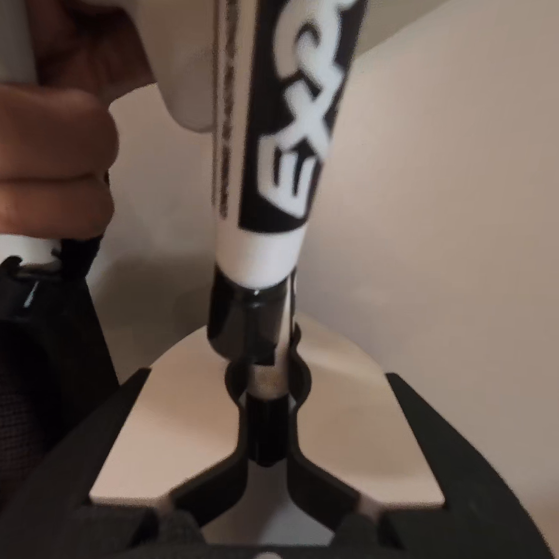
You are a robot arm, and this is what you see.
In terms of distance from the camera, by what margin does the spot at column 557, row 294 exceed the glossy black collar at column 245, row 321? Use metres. Around 0.07 m.
